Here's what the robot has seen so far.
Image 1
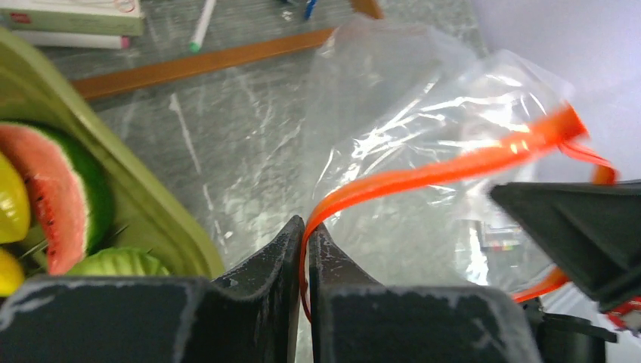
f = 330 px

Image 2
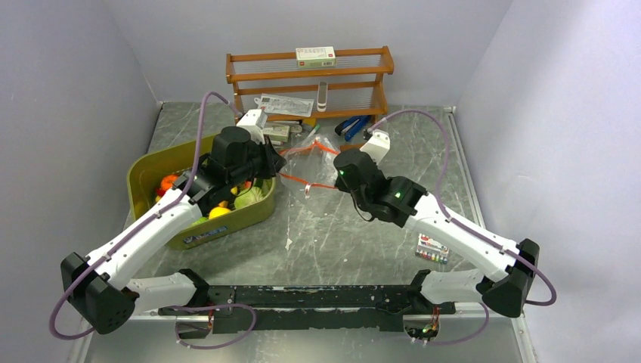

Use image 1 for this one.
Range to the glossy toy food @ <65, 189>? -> 27 centimeters.
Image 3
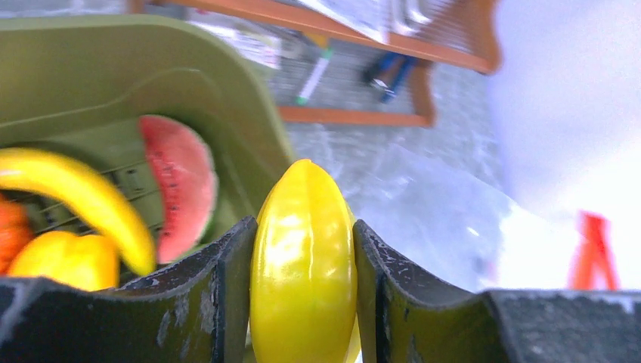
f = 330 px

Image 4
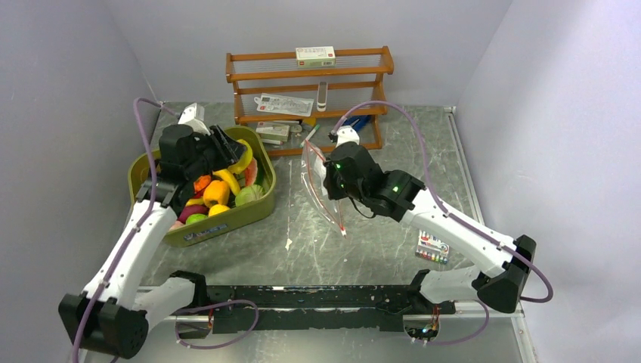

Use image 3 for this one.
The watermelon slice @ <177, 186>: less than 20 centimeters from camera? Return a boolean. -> False
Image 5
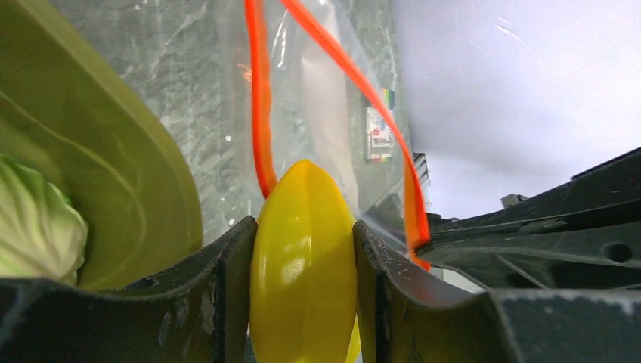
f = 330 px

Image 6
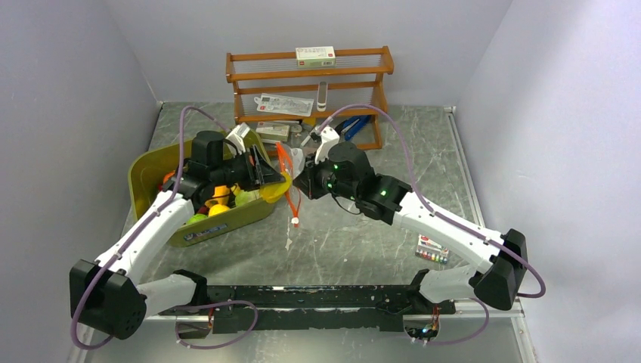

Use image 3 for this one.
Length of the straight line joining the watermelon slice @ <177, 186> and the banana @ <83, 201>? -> 8 centimeters.
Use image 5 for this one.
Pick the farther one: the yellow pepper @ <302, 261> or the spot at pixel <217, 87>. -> The spot at pixel <217, 87>.
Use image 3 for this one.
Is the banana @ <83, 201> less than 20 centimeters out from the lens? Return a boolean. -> False
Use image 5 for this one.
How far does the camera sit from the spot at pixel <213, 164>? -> 35 centimeters.
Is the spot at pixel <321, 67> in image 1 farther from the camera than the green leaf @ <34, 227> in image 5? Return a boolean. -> True
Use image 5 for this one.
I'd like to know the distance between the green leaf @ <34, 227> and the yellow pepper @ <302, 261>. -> 14 centimeters.
